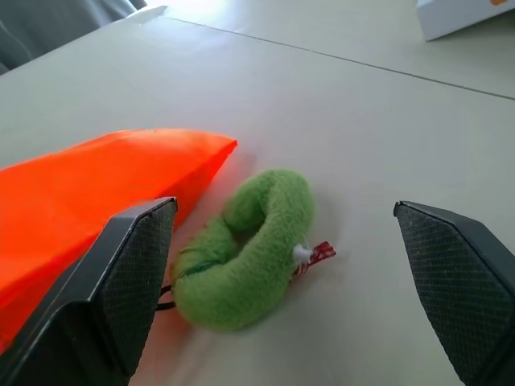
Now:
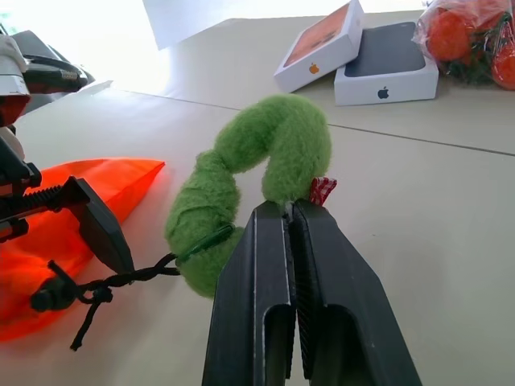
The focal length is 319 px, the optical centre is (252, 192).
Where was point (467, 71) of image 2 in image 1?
out of view
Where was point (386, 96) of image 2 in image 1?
out of view
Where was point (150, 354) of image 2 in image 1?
out of view
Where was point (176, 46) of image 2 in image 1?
out of view
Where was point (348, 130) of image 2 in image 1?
out of view
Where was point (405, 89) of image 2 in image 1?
out of view
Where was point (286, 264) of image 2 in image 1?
on the gripper
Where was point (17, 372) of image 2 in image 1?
out of view
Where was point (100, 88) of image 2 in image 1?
[152, 16]
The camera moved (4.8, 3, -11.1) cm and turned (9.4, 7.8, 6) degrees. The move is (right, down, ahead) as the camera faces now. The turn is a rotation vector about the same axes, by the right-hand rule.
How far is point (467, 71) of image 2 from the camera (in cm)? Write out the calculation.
Same point in image 1: out of view, so can't triangulate
Estimated depth ≈ 29.2 cm
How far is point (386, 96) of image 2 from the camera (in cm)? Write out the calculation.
Same point in image 1: out of view, so can't triangulate
Estimated depth ≈ 30.8 cm
